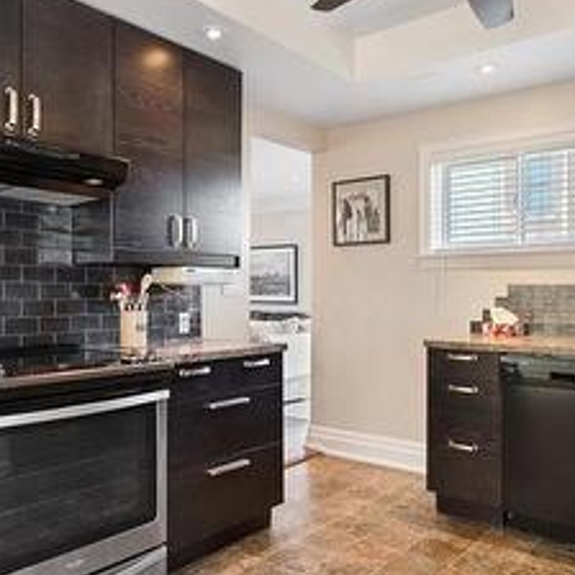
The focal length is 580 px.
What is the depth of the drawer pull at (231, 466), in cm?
272.3
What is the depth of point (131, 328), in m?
2.846
